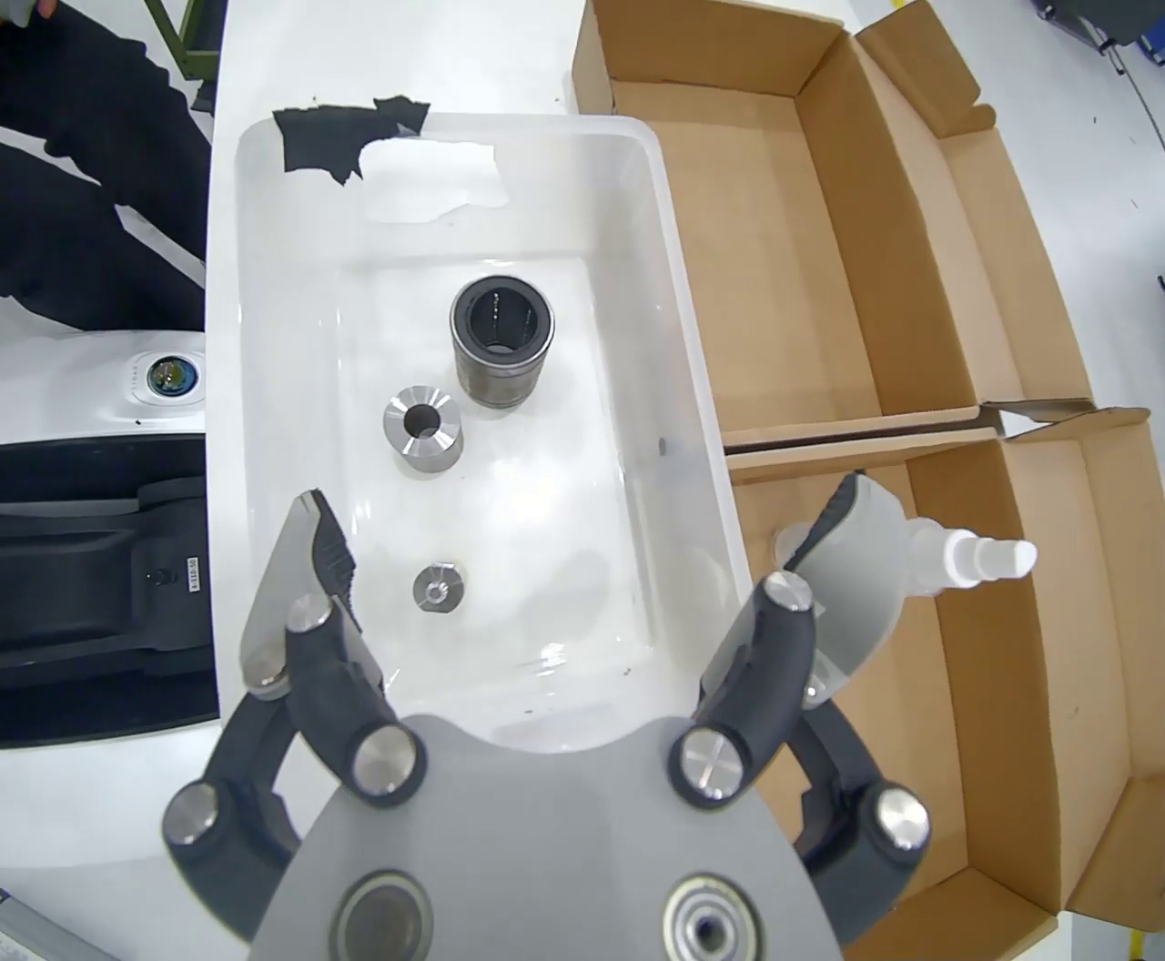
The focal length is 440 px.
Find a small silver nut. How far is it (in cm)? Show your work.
Pixel: (440, 586)
Edge pixels: (412, 587), (464, 587)
Span in the image = 464 − 412 = 52 px
Real span ≈ 2.7 cm
Distance = focal length × real span ÷ span in the image = 440 × 2.7 ÷ 52 = 22.8 cm
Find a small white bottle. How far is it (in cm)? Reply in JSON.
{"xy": [965, 559], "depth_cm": 17.7}
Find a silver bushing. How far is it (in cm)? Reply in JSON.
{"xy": [425, 427], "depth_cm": 22.9}
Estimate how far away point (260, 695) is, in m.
0.077
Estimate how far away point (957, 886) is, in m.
0.265
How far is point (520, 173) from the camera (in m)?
0.228
